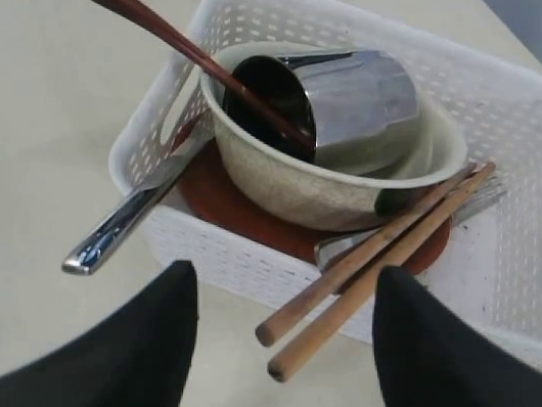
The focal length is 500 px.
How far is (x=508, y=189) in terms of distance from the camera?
31.5cm

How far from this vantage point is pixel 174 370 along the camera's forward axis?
101 mm

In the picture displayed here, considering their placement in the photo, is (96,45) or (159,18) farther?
(96,45)

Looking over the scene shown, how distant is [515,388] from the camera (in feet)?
0.231

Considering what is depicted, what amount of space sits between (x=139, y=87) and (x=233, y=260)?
0.164 m

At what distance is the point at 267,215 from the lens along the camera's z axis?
0.231m

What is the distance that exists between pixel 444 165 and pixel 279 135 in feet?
0.238

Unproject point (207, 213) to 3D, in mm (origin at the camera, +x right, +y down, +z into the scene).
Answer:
(-28, 4, 225)

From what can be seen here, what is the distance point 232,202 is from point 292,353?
0.324 ft

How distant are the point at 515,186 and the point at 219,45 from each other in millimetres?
198

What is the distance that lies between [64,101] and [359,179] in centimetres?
21.0

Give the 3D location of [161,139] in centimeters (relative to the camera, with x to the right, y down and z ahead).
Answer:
(-5.1, -2.9, 23.1)

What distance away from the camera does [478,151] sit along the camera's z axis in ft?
1.034

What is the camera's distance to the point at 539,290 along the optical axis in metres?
0.257

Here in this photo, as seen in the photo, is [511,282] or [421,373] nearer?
[421,373]

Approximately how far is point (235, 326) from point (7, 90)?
0.655ft

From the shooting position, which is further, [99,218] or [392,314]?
[99,218]

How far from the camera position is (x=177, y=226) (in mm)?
201

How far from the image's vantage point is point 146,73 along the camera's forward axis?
333 mm

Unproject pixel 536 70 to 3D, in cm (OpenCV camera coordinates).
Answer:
(21.4, -10.8, 40.4)

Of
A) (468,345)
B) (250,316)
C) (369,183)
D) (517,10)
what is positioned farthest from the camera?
(517,10)

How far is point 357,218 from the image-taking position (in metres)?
0.213

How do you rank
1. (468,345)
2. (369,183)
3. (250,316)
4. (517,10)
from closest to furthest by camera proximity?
(468,345), (369,183), (250,316), (517,10)
